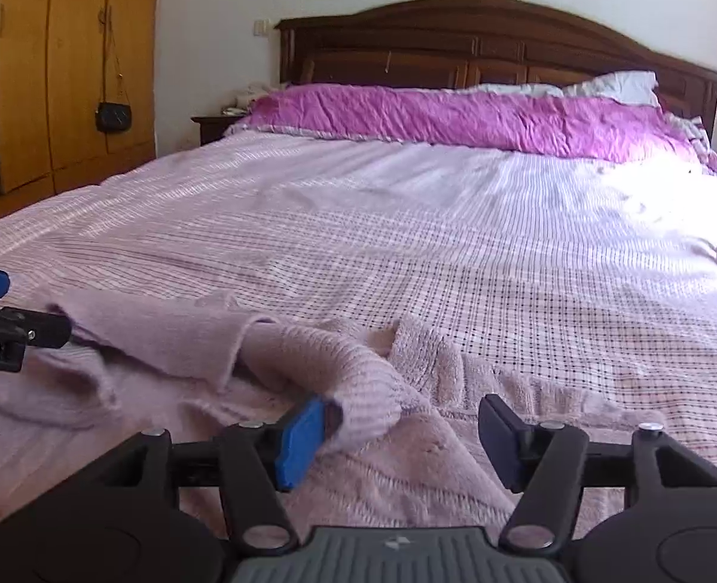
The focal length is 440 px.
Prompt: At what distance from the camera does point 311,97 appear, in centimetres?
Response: roughly 143.8 centimetres

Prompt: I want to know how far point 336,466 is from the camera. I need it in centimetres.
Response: roughly 19.4 centimetres

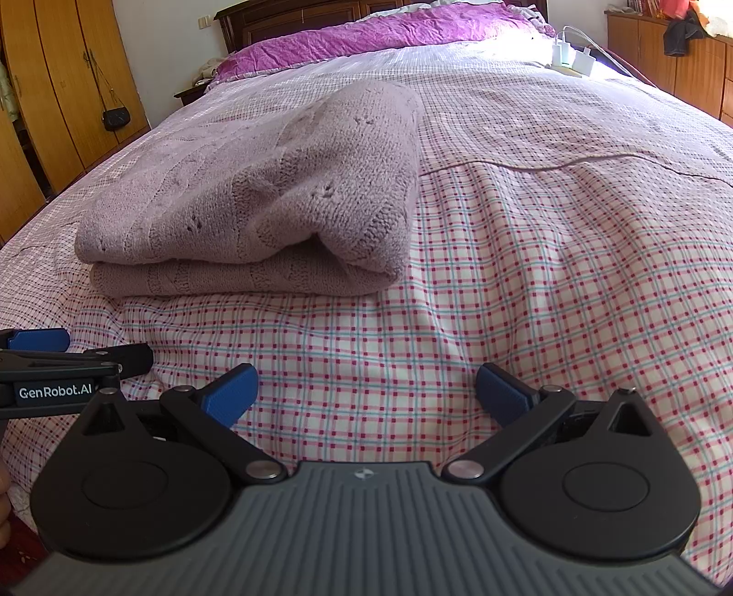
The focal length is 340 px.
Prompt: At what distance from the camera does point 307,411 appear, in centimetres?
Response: roughly 14.4 centimetres

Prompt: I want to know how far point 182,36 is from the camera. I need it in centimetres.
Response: roughly 166.7 centimetres

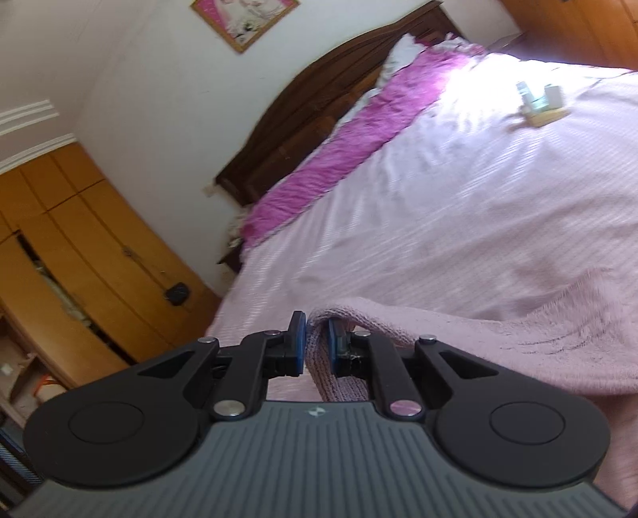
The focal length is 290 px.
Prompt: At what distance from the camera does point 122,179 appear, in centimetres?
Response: roughly 230.1 centimetres

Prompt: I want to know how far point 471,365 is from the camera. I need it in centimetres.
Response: roughly 7.6 centimetres

